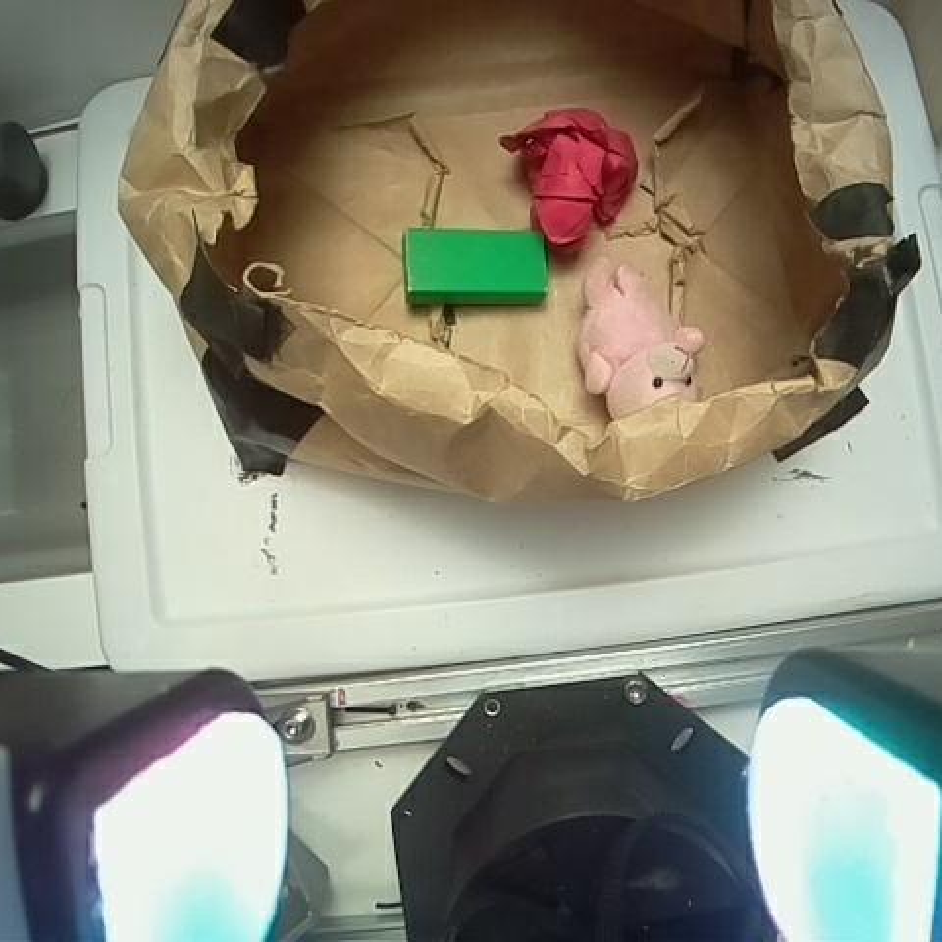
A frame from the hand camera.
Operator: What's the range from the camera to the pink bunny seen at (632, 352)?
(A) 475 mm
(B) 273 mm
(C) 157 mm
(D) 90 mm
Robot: (B) 273 mm
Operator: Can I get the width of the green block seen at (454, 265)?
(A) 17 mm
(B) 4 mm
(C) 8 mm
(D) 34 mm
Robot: (D) 34 mm
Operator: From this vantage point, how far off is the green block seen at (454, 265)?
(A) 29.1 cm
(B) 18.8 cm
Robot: (A) 29.1 cm
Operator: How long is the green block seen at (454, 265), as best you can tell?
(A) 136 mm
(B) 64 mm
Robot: (B) 64 mm
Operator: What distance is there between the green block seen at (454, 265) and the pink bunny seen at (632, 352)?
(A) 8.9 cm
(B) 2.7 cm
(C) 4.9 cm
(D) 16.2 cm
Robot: (A) 8.9 cm
